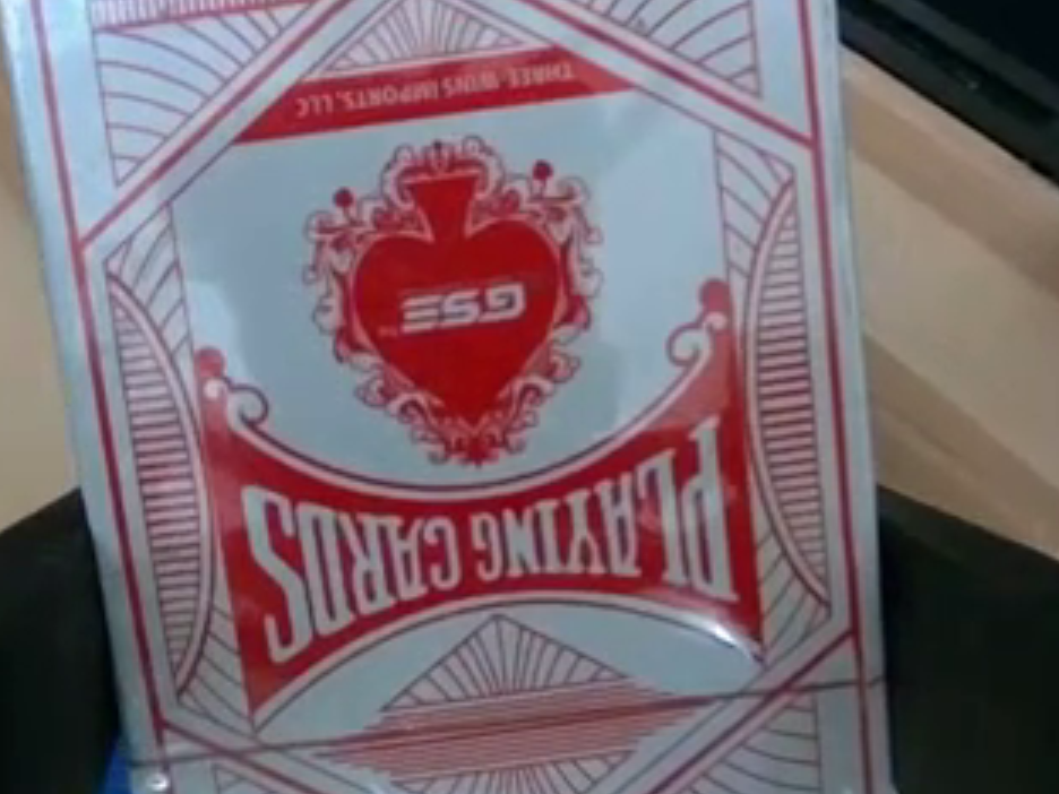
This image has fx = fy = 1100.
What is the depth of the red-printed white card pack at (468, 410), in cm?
9.1
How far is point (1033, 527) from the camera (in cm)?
20.7
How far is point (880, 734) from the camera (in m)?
0.093
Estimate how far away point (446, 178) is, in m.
0.088
